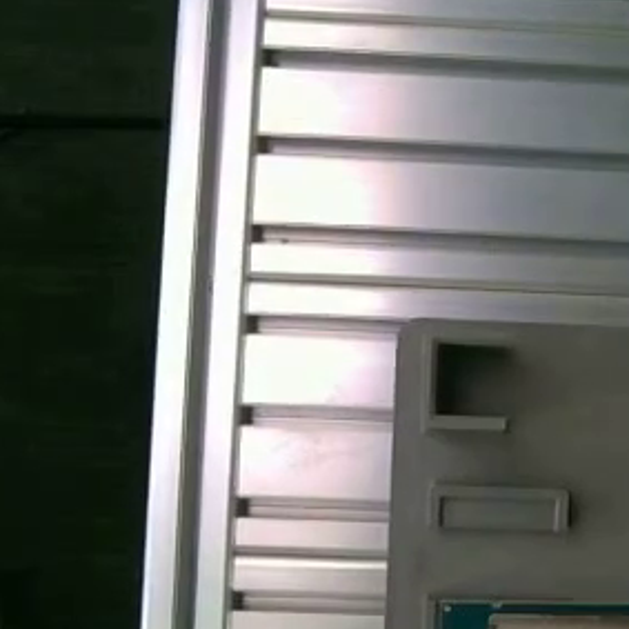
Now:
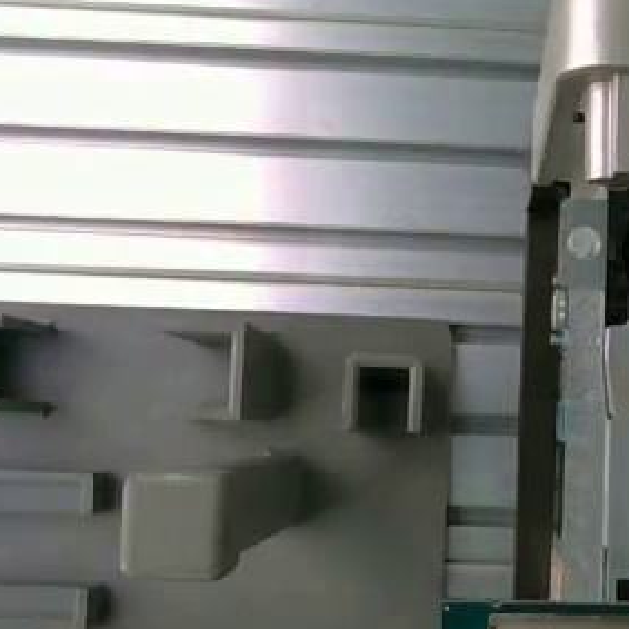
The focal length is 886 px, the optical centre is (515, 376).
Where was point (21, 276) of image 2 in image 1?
[475, 294]
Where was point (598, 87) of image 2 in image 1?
out of view
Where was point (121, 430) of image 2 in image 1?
[583, 448]
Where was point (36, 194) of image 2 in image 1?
[489, 212]
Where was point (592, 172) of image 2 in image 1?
out of view
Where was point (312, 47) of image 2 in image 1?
out of view
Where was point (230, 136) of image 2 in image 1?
out of view
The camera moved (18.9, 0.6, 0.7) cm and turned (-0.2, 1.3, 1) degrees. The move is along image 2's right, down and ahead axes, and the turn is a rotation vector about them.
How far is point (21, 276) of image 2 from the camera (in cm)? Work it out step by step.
Same point in image 1: (475, 294)
Lens distortion: too large to triangulate
Estimated depth ≈ 38.4 cm
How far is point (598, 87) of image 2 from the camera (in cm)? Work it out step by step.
Same point in image 1: out of view, so can't triangulate
Estimated depth ≈ 23.1 cm
